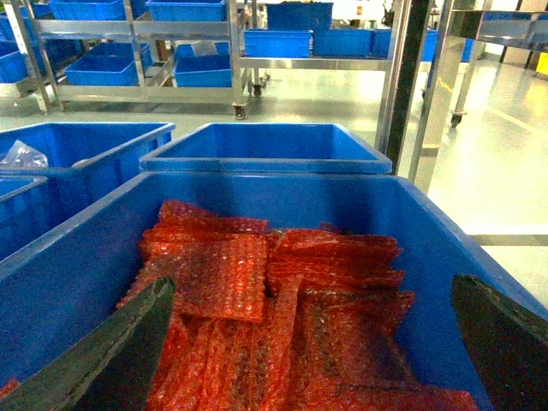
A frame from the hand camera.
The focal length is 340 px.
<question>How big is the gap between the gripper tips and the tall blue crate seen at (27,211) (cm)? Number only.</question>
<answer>43.4</answer>
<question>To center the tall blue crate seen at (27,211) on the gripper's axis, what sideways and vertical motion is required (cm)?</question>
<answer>left: 31.4 and down: 13.2</answer>
